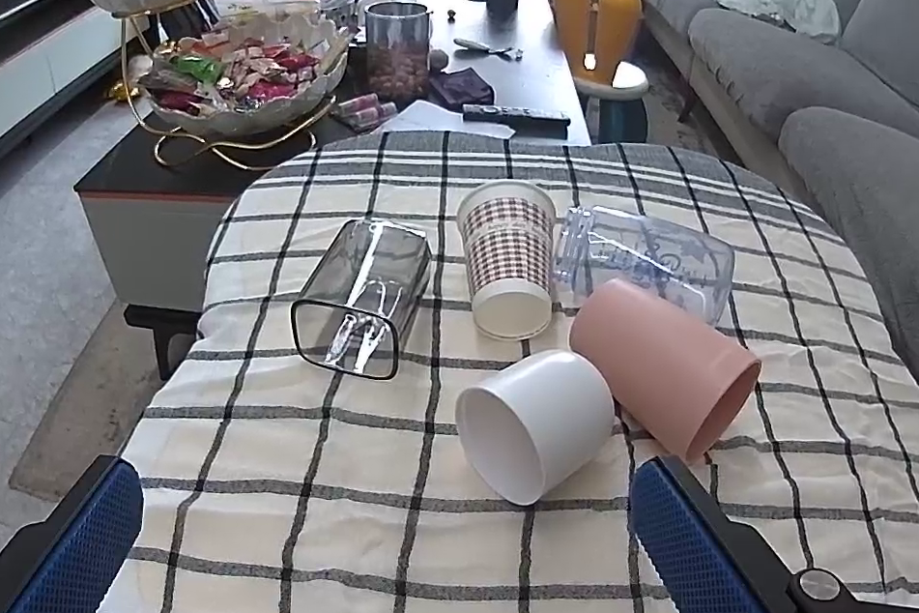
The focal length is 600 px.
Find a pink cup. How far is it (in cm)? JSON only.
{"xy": [668, 364], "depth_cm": 29.5}
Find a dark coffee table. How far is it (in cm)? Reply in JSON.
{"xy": [547, 71], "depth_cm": 99.9}
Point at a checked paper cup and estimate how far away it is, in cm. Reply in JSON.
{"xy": [510, 270], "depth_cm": 36.5}
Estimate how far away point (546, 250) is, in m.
0.38
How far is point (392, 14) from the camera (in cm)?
84.6
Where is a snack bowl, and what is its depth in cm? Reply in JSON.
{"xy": [249, 81], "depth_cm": 72.2}
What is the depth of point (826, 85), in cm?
103.2
